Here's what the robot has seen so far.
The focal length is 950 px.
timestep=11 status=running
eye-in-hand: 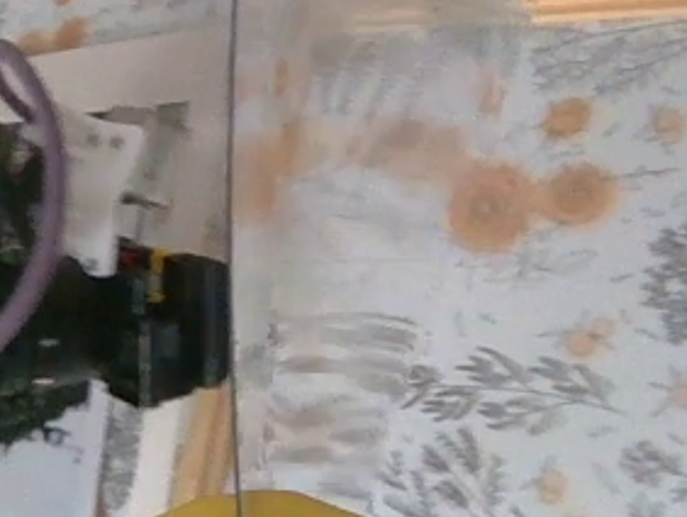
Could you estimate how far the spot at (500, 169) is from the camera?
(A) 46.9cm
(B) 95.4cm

A

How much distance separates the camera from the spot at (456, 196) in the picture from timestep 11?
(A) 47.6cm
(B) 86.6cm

A

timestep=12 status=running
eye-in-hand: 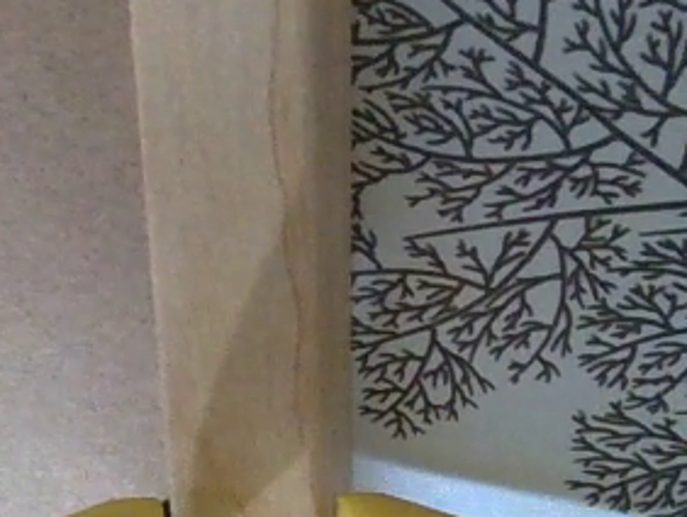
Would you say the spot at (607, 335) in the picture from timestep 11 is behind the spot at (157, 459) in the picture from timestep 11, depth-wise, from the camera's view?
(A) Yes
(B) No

B

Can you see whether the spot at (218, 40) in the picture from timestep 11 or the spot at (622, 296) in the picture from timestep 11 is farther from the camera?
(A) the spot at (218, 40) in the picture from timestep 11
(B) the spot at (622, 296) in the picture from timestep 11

A

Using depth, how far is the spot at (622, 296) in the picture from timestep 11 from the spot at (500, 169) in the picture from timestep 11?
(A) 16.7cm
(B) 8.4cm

B

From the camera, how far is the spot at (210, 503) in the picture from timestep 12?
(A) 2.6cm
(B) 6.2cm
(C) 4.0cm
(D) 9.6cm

D

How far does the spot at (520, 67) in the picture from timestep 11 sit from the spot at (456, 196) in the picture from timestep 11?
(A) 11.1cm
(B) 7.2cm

B

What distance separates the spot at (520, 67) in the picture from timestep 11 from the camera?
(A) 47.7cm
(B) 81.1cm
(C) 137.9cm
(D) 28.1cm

A

